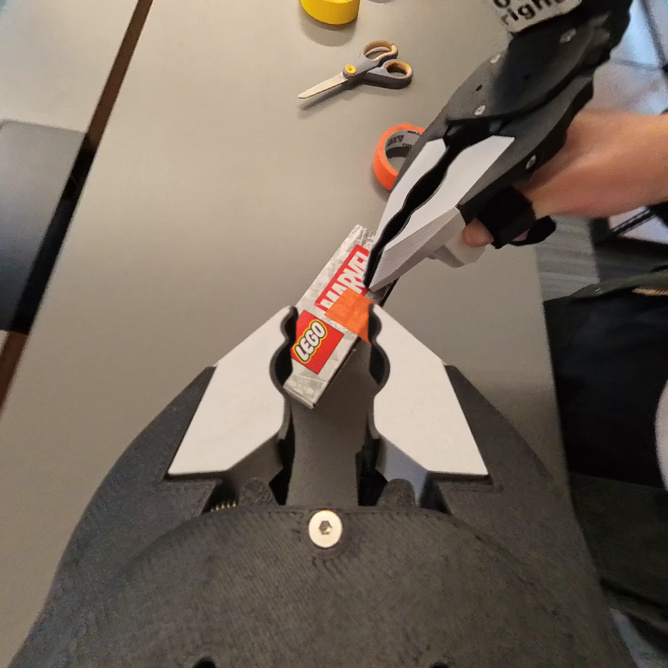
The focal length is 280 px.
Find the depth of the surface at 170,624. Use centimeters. about 4.0 cm
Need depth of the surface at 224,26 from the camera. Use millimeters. about 423 mm
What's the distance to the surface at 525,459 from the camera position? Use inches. about 2.6 in
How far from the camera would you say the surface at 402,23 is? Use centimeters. about 47.8 cm
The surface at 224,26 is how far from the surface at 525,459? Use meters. about 0.644 m
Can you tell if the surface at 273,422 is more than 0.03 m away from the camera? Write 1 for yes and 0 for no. 1
